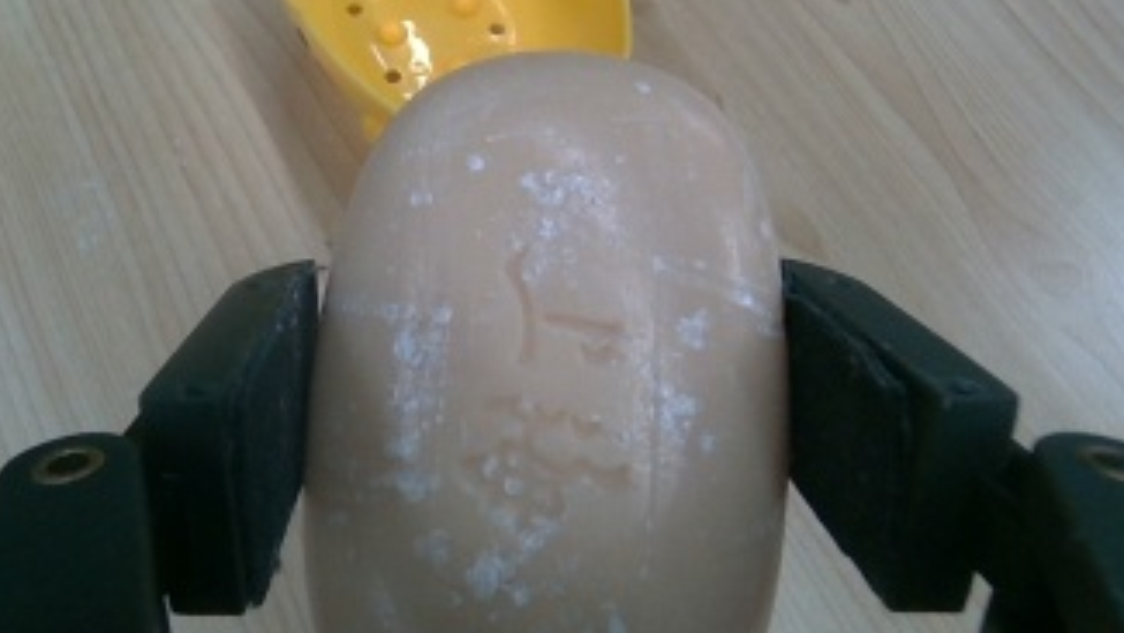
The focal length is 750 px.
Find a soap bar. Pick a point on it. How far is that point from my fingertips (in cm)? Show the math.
Where the fingertips would meet: at (538, 320), depth ≈ 11.2 cm
Soap bar: at (548, 423), depth ≈ 7.2 cm
Ahead = object depth − fingertip depth = 7.2 − 11.2 = -4.0 cm
Right of the fingertips ≈ -0.2 cm
Down from the fingertips ≈ 0.8 cm
Distance = √(ahead² + right² + down²) = √((-4.0)² + (-0.2)² + 0.8²) = 4.1 cm
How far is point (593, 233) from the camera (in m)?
0.079
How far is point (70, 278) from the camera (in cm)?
19.8
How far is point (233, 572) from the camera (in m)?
0.067
